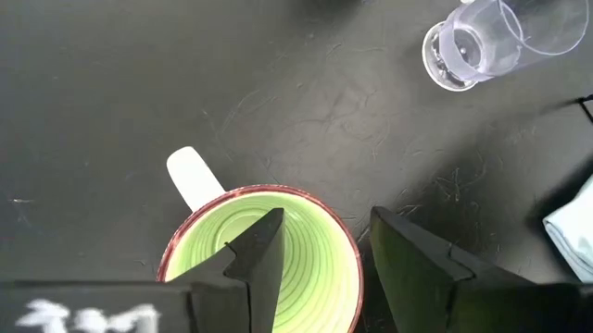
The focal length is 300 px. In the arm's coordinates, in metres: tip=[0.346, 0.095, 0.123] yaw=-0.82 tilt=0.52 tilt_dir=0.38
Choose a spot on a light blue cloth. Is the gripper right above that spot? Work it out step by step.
Light blue cloth: pixel (569, 222)
Where the gripper would land: (275, 212)
Error right in the picture ≈ 0.269 m
Error up in the picture ≈ -0.009 m
Picture right, in the arm's axes = (cos(yaw), sin(yaw)) = (cos(-0.82), sin(-0.82)) = (0.682, -0.731)
Picture up, in the arm's axes = (-sin(yaw), cos(yaw)) = (0.731, 0.682)
Move = error right * picture right + error up * picture up = 0.269 * (0.682, -0.731) + (-0.009) * (0.731, 0.682) = (0.177, -0.203) m
Target = tip + move = (0.346, 0.095) + (0.177, -0.203) = (0.523, -0.108) m
Distance to move = sqrt(0.177^2 + (-0.203)^2) = 0.269 m
Lined up (within 0.02 m)? 0.269 >= 0.02, so no
